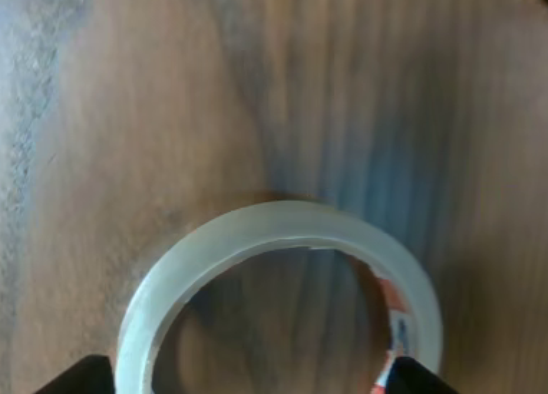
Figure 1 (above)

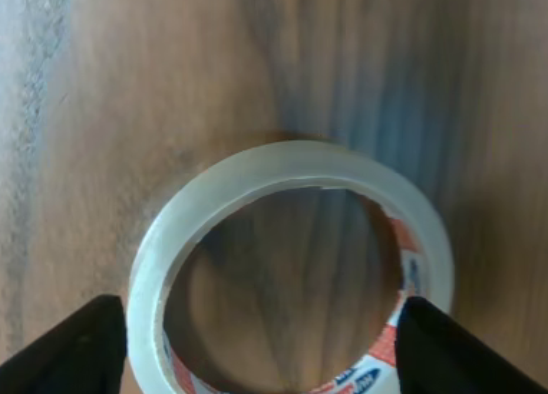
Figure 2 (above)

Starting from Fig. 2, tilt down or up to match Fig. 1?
up
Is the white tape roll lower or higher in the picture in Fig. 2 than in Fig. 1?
higher
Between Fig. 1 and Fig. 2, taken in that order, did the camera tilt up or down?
down
